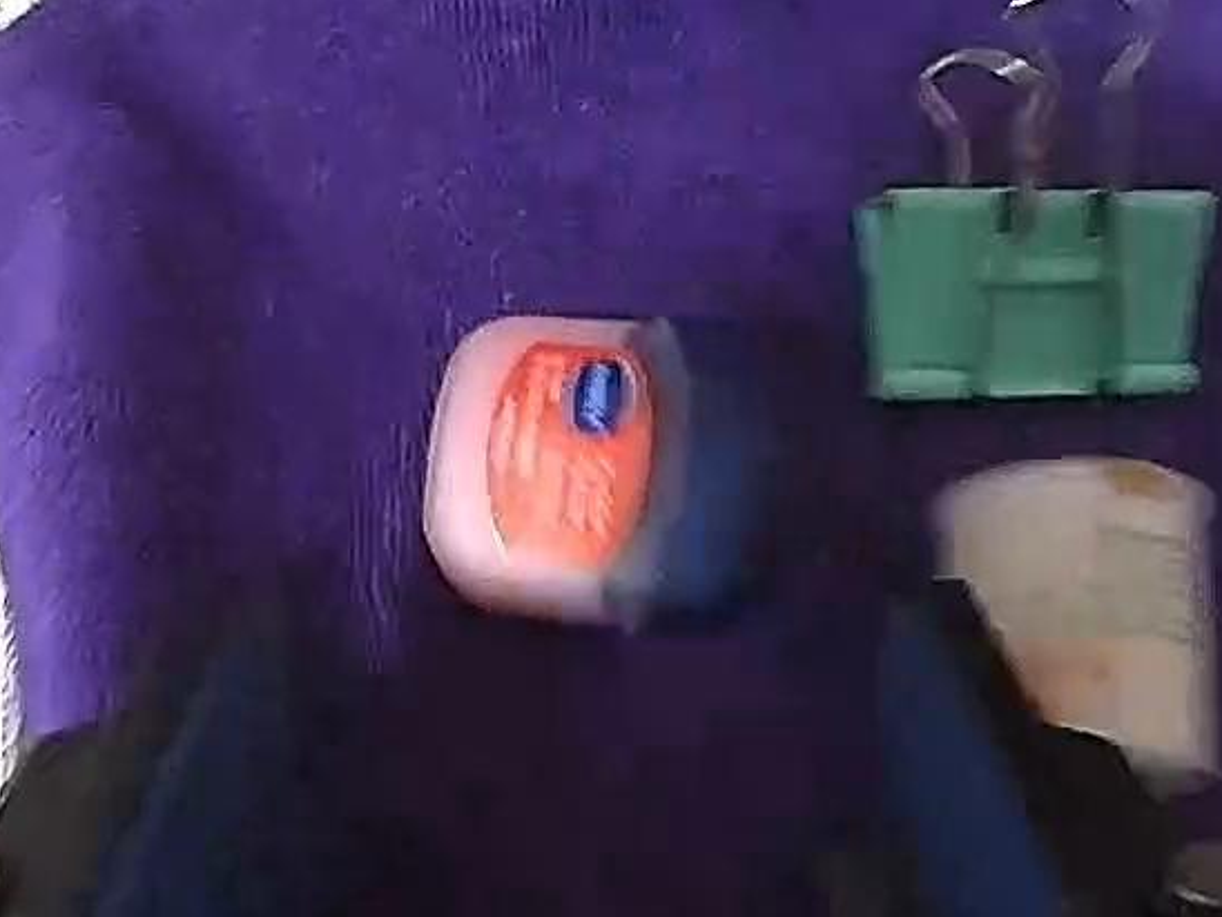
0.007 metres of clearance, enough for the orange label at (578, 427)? no
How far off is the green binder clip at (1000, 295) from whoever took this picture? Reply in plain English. The green binder clip at (1000, 295) is at a depth of 0.16 metres.
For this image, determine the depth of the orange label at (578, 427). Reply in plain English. In camera coordinates, the orange label at (578, 427) has a depth of 0.15 metres.
